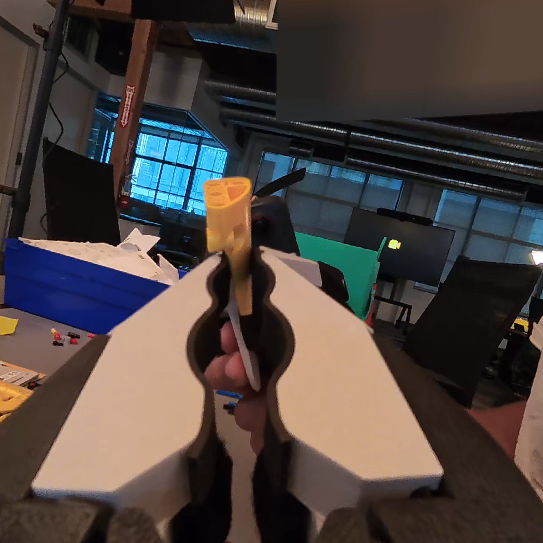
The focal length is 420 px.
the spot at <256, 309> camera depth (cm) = 13.9
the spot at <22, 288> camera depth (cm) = 60.5
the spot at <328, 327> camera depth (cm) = 9.8
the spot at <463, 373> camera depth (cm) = 115.4
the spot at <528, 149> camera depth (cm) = 504.4
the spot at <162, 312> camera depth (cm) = 10.0
